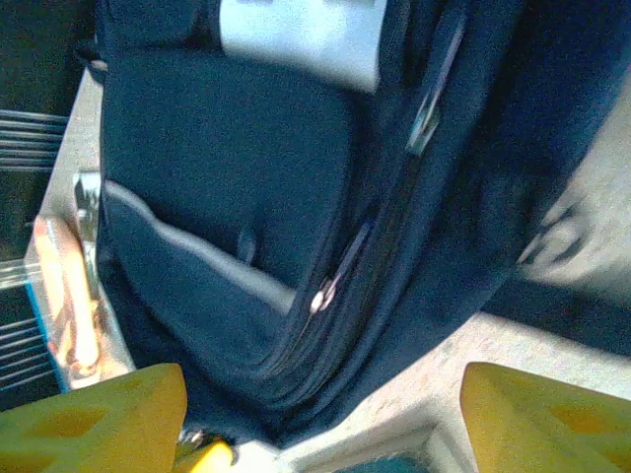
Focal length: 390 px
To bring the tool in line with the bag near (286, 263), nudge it left.
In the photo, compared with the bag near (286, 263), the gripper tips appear lower.
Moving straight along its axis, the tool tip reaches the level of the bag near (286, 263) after 8.8 centimeters.
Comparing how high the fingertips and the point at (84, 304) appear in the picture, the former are lower.
